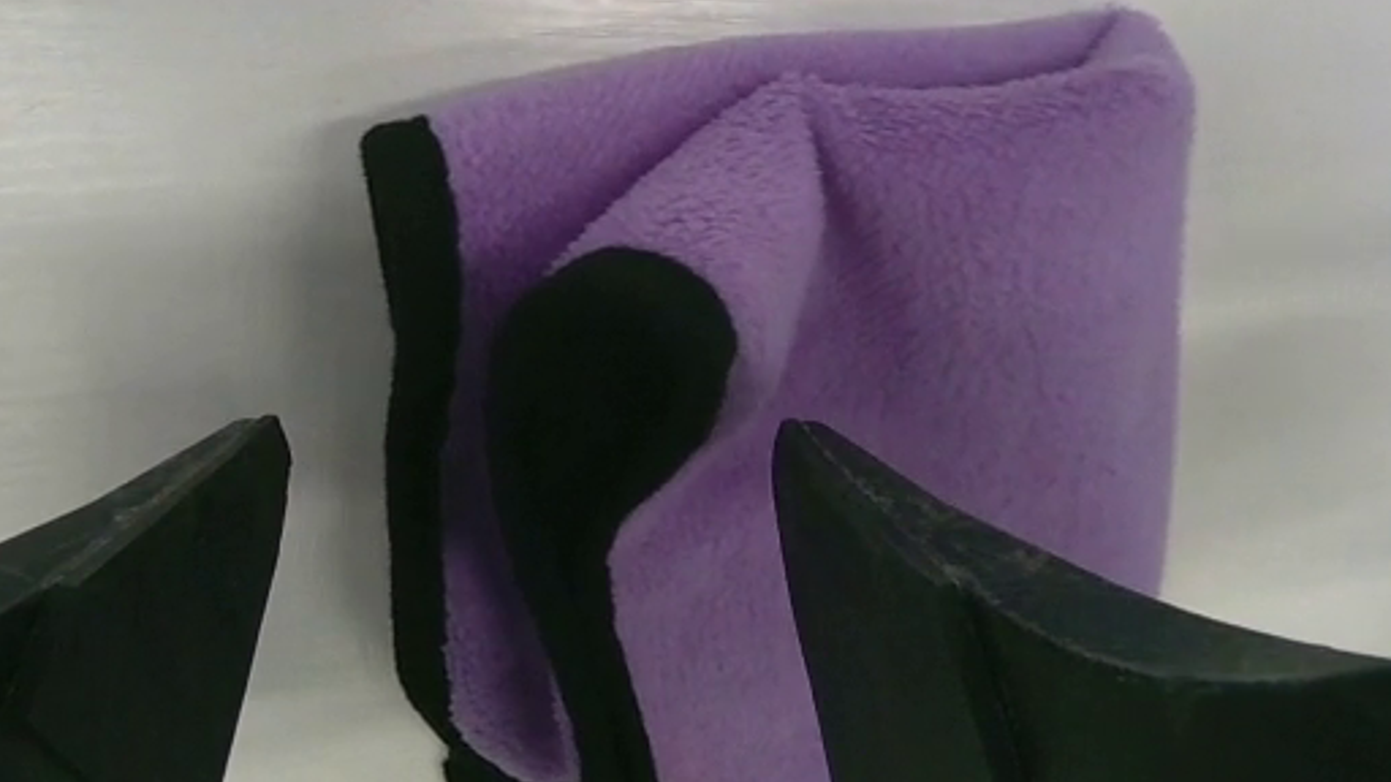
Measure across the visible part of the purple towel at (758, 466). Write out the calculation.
Real size ≈ 13.7 cm
Endpoints: (390, 495), (1171, 435)
Size in pixels = √((1171 − 390)² + (495 − 435)²) = 783 px
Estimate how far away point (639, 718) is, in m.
0.172
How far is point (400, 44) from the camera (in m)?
0.159
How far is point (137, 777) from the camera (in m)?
0.100
